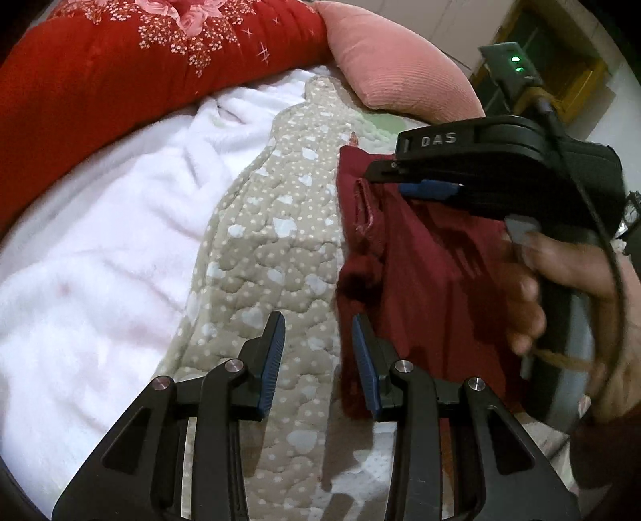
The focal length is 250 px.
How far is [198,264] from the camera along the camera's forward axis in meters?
0.130

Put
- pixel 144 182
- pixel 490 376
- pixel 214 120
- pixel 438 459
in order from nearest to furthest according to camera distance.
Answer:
pixel 438 459 → pixel 490 376 → pixel 144 182 → pixel 214 120

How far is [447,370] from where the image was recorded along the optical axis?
136 millimetres

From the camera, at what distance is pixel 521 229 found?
96 mm

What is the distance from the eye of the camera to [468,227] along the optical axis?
0.198m

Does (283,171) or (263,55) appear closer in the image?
(283,171)

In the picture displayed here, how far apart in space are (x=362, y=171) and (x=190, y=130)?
0.575ft

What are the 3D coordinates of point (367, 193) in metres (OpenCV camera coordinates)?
(0.037, -0.051, 0.174)

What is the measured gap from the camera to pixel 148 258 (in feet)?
0.429

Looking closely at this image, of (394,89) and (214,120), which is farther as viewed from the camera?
(394,89)

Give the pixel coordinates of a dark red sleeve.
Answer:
(601, 453)

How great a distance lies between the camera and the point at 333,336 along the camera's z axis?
142 millimetres

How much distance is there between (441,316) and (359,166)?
14.3 centimetres

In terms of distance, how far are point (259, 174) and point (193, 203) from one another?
0.057 metres

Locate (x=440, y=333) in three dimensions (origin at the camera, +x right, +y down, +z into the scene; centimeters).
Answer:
(8.2, 4.8, 14.6)

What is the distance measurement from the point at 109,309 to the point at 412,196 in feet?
0.762

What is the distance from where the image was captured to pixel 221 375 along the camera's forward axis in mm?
72

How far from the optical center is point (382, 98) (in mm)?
277
